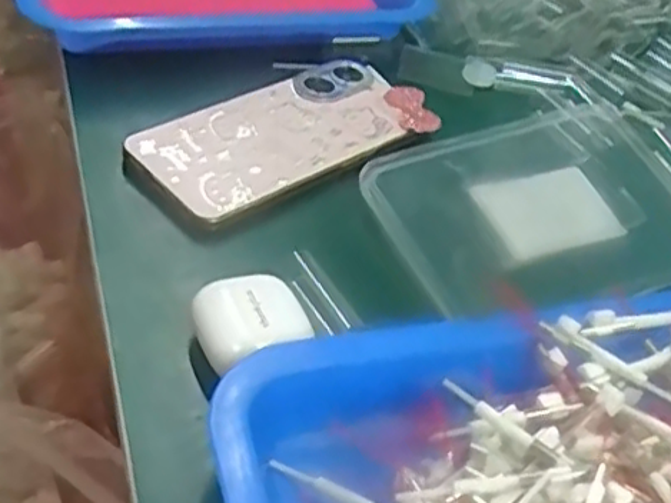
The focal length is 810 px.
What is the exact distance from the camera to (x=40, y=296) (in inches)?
31.94

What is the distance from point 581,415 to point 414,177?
16.8 cm

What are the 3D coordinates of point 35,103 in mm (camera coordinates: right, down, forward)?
(-281, -139, 753)

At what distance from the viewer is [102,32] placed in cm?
45.5

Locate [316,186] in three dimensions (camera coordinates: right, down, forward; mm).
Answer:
(-10, -34, 419)

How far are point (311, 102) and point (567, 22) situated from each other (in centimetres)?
21.8

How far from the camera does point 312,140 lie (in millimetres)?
437

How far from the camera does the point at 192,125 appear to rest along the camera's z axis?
0.433 metres

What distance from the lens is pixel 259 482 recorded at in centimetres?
29.0

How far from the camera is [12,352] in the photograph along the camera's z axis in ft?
2.525

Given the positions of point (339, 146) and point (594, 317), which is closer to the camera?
point (594, 317)

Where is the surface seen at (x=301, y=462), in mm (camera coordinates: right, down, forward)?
(-13, 79, 304)

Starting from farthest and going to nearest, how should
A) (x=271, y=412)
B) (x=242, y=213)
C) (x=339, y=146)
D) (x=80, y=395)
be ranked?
(x=80, y=395) > (x=339, y=146) > (x=242, y=213) > (x=271, y=412)

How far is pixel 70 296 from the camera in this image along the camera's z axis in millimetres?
833

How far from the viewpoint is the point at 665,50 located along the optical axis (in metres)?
0.577

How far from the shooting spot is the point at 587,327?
1.081ft

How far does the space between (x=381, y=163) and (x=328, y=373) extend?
15.7 centimetres

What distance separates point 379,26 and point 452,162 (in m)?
0.149

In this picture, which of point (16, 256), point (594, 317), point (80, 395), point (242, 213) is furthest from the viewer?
point (16, 256)

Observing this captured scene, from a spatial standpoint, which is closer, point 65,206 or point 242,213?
point 242,213

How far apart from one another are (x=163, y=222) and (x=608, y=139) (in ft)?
0.873

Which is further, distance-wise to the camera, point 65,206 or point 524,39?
point 65,206

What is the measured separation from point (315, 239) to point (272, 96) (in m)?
0.099
